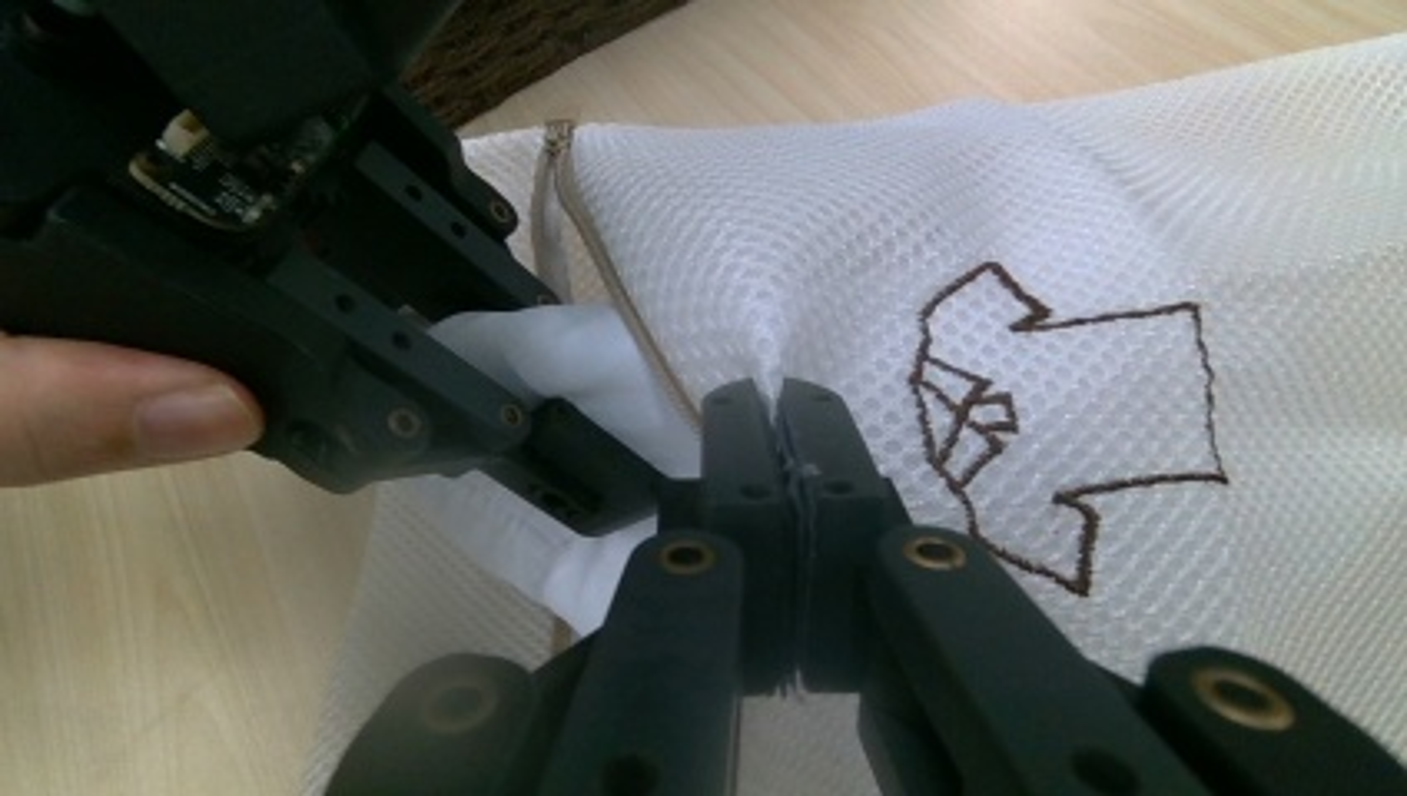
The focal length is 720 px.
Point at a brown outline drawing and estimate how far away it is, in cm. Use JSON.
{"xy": [1033, 323], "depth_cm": 17.4}
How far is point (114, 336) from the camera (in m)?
0.100
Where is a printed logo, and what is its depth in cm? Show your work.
Location: (1066, 406)
Edge pixels: (918, 405), (1220, 466)
Size in the image = sqrt((1220 - 918)**2 + (466 - 405)**2) = 308 px
True size ~ 7.2 cm
Distance = focal length * true size / size in the image = 720 * 7.2 / 308 = 16.8 cm
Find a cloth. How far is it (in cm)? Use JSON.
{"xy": [1083, 283], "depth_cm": 18.1}
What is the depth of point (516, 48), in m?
0.310
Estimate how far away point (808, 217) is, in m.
0.166
